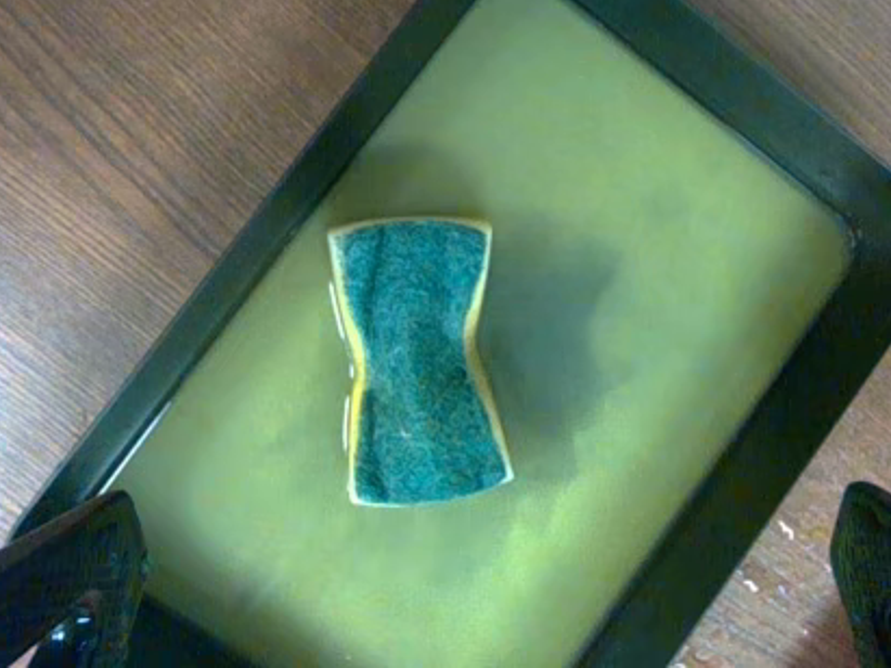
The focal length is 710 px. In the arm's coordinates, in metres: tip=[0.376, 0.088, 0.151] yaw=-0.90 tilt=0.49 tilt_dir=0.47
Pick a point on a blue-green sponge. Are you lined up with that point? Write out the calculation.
Blue-green sponge: at (428, 443)
Where the gripper would land: (447, 395)
Gap right in the image ≈ -0.006 m
Gap up in the image ≈ -0.014 m
Image right, in the arm's axes = (cos(yaw), sin(yaw)) = (cos(-0.90), sin(-0.90)) = (0.622, -0.783)
Image up, in the arm's axes = (-sin(yaw), cos(yaw)) = (0.783, 0.622)
Move = gap right × image right + gap up × image up = -0.006 × (0.622, -0.783) + (-0.014) × (0.783, 0.622) = (-0.015, -0.004) m
Target = tip + move = (0.376, 0.088) + (-0.015, -0.004) = (0.361, 0.084) m
Distance to move = √((-0.015)² + (-0.004)²) = 0.016 m
Lined up (within 0.02 m)? 0.016 < 0.02, so yes
